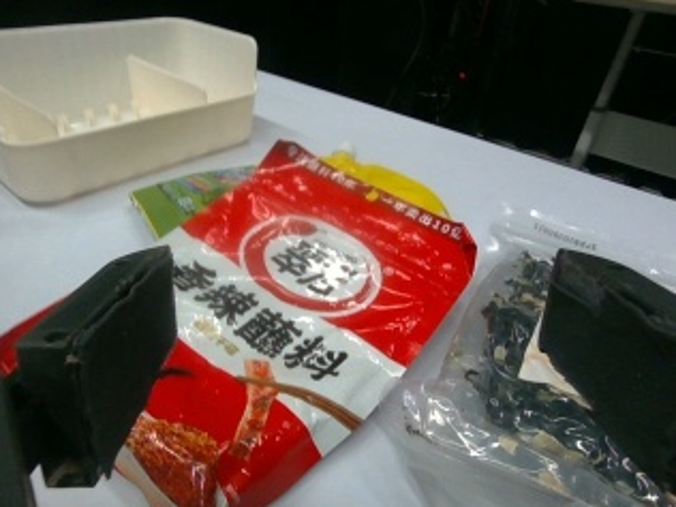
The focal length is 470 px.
**Question:** Tell me the distance from the viewpoint to the red pouch seen at (309, 285). I need it in cm. Number only.
**Answer:** 25.4

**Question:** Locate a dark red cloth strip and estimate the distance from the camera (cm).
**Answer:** No dark red cloth strip in view

**Question:** I'm wondering how far point (163, 148) is from point (110, 227). I need it in cm. Number only.
**Answer:** 9.2

